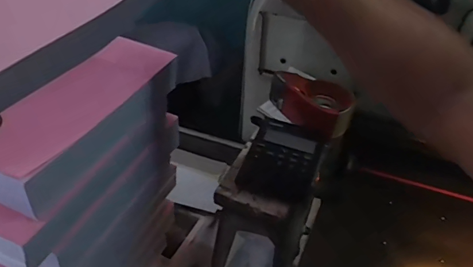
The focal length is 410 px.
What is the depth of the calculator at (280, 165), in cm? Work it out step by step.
Opposite edges: (247, 152), (317, 171)
True span ≈ 10.9 cm
Span in pixels = √((317 - 247)² + (171 - 152)²) = 73 px
Distance from the camera = focal length × true span / span in pixels = 410 × 10.9 / 73 = 61.2 cm
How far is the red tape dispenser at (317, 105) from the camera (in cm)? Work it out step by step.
Opposite edges: (270, 86), (351, 119)
True span ≈ 14.9 cm
Span in pixels = √((351 - 270)² + (119 - 86)²) = 87 px
Distance from the camera = focal length × true span / span in pixels = 410 × 14.9 / 87 = 70.2 cm
